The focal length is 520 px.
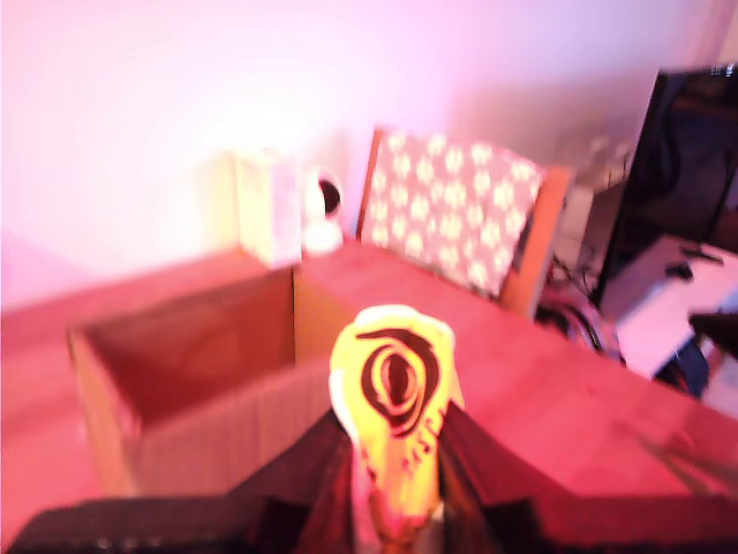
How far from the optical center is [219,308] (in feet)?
1.121

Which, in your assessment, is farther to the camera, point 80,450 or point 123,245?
point 123,245

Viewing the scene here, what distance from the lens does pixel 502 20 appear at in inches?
40.54

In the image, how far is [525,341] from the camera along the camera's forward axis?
61.9 centimetres

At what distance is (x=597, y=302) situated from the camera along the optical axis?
1.118m

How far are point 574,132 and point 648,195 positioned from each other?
1.099ft

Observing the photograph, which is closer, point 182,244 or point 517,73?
point 182,244

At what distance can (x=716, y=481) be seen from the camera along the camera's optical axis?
1.452 feet

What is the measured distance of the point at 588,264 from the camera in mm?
1445

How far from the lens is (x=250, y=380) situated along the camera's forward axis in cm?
38.5

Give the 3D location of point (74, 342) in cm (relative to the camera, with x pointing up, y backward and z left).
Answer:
(-3.3, -28.5, 16.2)

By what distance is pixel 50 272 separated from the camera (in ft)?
2.083

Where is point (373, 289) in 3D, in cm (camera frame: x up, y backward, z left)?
(-1.0, -71.3, -0.1)

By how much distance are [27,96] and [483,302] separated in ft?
1.900

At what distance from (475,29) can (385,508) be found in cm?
105.2

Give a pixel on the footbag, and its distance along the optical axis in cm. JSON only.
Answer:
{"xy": [396, 397], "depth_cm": 9.8}

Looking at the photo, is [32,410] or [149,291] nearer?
[32,410]

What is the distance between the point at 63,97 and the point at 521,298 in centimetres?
60.7
